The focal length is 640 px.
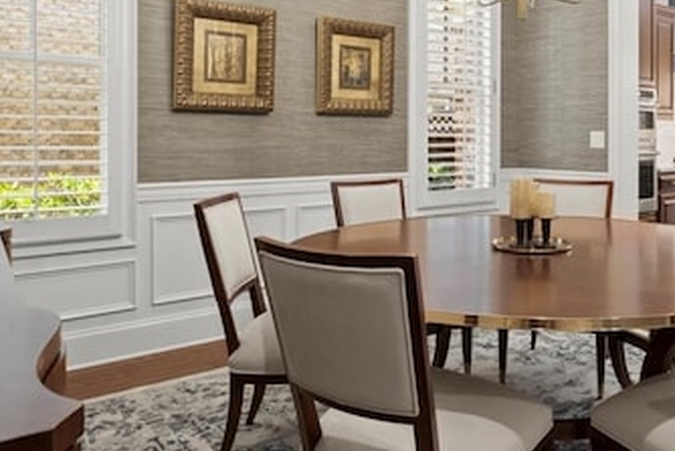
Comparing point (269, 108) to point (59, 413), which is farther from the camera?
point (269, 108)

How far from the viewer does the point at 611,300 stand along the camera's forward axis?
1.52 metres

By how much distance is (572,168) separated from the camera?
14.6ft

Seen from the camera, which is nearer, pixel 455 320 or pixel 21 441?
pixel 21 441

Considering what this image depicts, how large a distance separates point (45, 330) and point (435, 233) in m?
1.82

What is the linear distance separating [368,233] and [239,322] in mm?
1752

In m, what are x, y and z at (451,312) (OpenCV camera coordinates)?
(0.27, 0.20, 1.51)

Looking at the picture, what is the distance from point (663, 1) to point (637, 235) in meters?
4.81

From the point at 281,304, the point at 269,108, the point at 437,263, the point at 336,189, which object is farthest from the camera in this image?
the point at 269,108

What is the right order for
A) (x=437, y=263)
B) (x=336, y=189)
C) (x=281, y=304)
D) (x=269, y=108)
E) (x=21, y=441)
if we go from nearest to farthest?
1. (x=21, y=441)
2. (x=281, y=304)
3. (x=437, y=263)
4. (x=336, y=189)
5. (x=269, y=108)

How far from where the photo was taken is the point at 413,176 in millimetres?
4385

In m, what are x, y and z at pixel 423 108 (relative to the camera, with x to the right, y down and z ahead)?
(0.59, -0.81, 4.34)

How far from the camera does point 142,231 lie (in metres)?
3.60

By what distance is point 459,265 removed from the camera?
1.95 meters

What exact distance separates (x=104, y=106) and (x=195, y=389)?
1449 millimetres

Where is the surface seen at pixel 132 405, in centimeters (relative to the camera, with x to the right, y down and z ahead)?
(-84, 75, 306)

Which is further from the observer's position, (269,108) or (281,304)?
(269,108)

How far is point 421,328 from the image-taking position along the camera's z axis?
1.32m

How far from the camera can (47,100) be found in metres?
3.29

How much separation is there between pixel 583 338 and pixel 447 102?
189 cm

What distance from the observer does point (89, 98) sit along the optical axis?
339cm

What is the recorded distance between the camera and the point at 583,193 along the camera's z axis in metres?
3.34

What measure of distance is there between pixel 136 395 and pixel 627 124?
3.28m
